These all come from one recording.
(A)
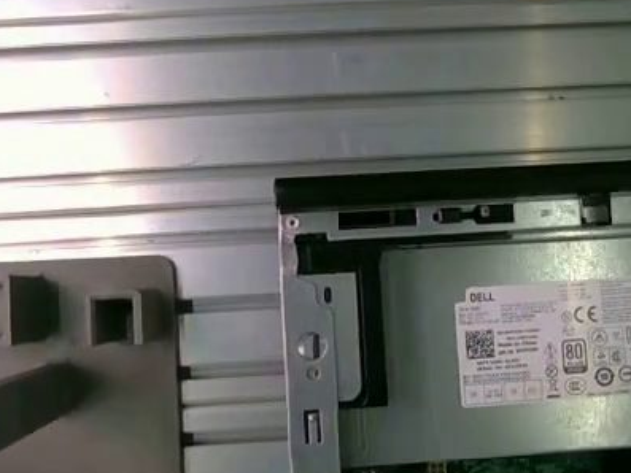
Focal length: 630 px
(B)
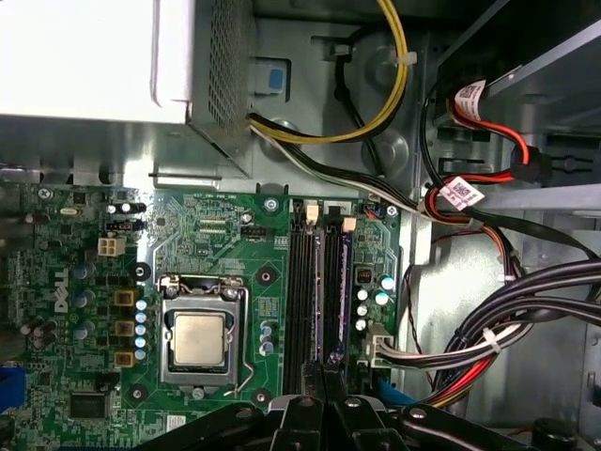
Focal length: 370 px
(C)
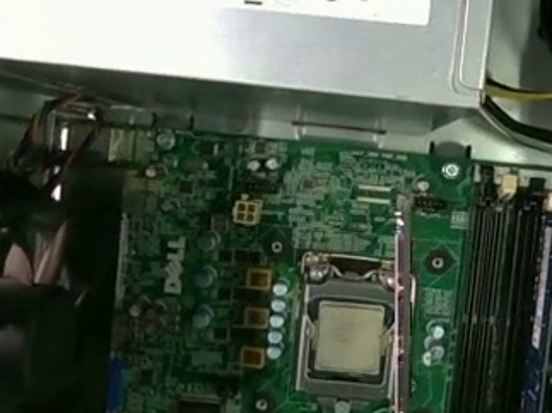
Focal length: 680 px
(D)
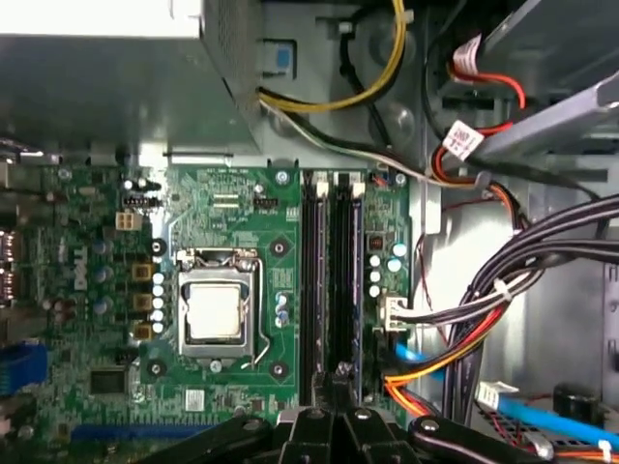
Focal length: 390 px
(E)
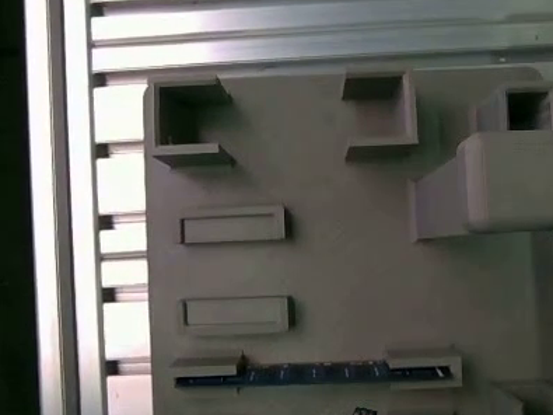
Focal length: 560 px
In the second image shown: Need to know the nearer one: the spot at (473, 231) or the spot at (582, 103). The spot at (582, 103) is nearer the lens.
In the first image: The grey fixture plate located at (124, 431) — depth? It's roughly 363 mm from the lens.
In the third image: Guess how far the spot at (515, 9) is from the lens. Roughly 309 mm from the viewpoint.
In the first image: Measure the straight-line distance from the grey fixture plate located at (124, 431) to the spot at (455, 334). It's about 228 mm.
